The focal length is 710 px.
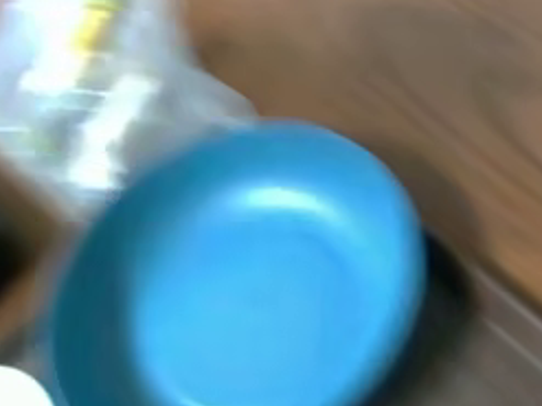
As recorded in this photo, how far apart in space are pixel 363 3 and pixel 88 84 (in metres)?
0.21

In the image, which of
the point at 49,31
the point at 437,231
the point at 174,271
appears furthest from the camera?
the point at 49,31

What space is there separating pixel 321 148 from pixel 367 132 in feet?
0.23

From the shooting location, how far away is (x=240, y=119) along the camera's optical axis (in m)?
0.50

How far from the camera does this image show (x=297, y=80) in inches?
20.12

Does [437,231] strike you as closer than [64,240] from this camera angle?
Yes

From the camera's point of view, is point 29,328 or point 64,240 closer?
point 29,328

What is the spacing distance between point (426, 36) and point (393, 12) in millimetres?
40

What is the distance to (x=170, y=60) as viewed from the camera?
1.676 feet

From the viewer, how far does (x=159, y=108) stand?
0.51 m

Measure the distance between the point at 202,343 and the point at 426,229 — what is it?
14.1 centimetres

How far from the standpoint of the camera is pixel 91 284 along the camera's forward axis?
0.41m

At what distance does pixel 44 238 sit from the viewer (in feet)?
1.63

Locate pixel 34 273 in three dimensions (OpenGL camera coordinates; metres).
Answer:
(-0.157, -0.048, -0.482)

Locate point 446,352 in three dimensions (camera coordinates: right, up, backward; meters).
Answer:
(0.088, -0.075, -0.348)

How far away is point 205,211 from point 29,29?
22.8 cm

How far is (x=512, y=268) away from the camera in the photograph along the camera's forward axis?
36.6 cm

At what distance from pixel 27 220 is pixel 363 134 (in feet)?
0.80

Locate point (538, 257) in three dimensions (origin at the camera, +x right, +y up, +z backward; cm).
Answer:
(14.0, -2.9, -36.4)

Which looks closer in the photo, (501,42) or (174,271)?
(174,271)

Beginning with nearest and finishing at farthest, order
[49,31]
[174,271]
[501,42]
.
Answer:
1. [174,271]
2. [501,42]
3. [49,31]

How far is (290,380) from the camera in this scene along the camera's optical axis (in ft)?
1.20

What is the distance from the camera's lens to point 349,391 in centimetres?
30.7
